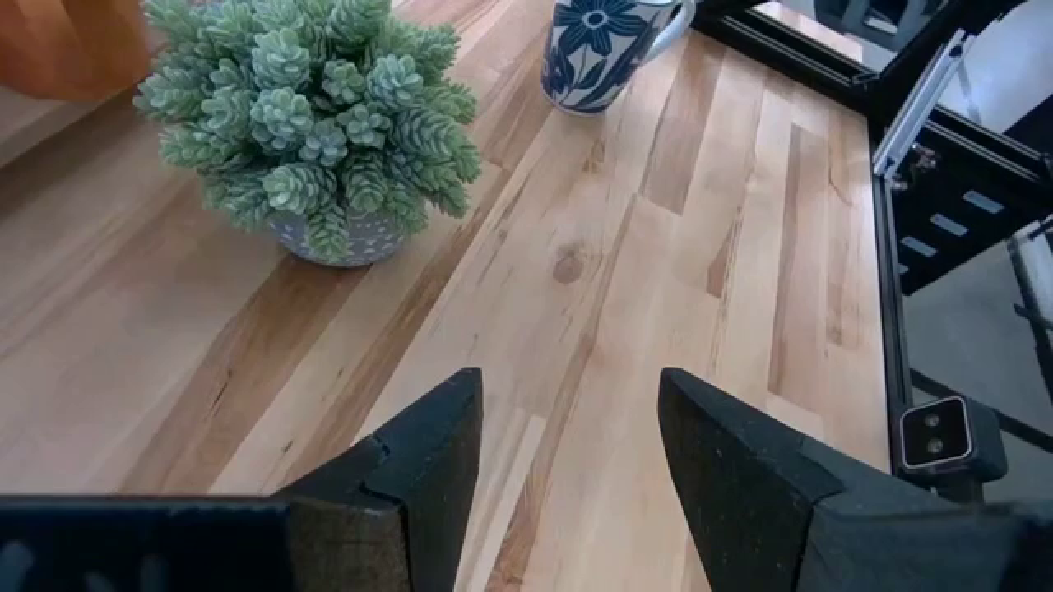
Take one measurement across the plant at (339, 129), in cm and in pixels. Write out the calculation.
Physical size: about 12.1 cm
Opposite edges: (165, 129), (463, 129)
Size in pixels = 463 - 165 = 298 px
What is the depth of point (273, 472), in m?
0.245
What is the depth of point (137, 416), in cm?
24.1
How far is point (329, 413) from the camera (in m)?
0.266
